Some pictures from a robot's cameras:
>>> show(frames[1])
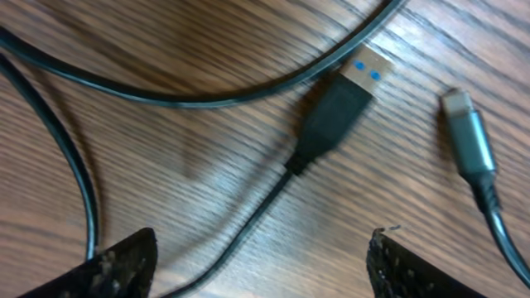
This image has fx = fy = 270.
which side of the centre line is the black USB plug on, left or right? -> right
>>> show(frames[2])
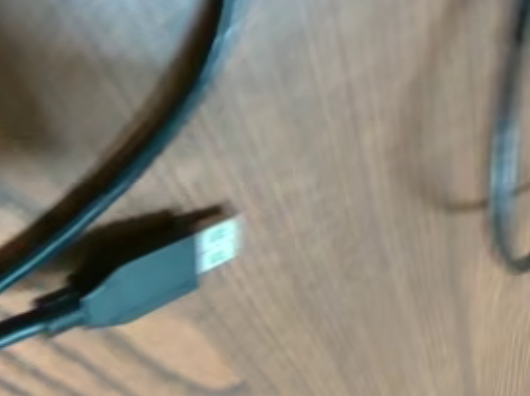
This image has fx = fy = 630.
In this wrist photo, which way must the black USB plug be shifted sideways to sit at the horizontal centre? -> right
